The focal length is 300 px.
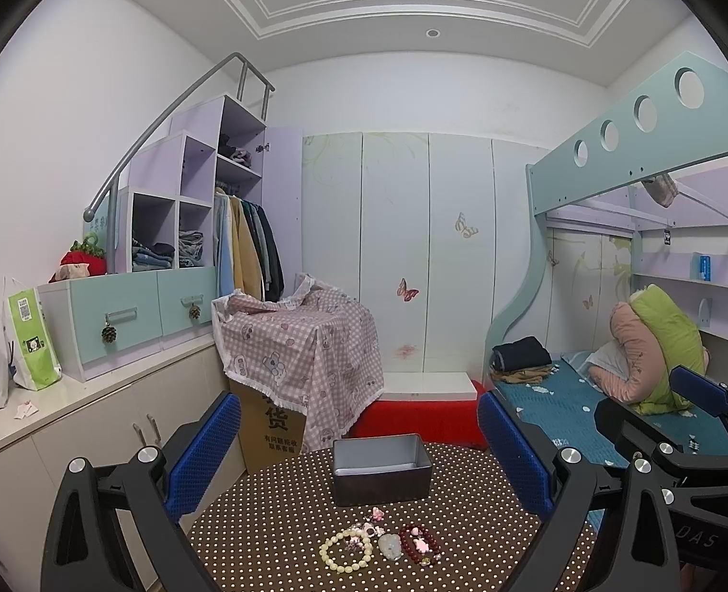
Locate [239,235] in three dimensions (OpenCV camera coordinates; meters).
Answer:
(-0.598, -0.297, 1.323)

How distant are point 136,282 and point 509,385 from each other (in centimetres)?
171.8

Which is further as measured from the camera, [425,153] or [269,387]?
[425,153]

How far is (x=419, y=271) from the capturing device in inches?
67.33

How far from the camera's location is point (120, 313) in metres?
0.707

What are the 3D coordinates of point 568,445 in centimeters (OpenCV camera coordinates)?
(75.8, 53.6, 79.4)

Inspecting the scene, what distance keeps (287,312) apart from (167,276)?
1.960 ft

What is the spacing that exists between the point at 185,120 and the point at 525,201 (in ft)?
6.636

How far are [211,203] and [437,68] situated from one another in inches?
67.24

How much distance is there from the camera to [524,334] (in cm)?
163.4

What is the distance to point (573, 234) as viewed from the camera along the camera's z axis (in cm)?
151.7

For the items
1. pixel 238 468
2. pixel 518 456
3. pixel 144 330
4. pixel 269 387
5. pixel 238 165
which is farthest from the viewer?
pixel 238 165

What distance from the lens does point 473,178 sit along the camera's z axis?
5.256 feet

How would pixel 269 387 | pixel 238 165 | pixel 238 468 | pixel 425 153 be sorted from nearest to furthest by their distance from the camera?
pixel 269 387, pixel 238 468, pixel 238 165, pixel 425 153

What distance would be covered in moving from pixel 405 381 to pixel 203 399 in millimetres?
1086

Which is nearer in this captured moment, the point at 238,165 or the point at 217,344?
the point at 217,344

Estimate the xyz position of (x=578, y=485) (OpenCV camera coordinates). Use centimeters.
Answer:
(5.5, 4.7, 4.8)

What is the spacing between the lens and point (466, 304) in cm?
168.7

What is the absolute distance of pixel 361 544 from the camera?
279mm

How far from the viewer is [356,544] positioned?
28.0cm

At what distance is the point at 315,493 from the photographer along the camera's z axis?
1.271 ft

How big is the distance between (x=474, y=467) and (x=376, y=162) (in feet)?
5.488

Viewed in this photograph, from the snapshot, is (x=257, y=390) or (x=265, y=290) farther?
(x=265, y=290)
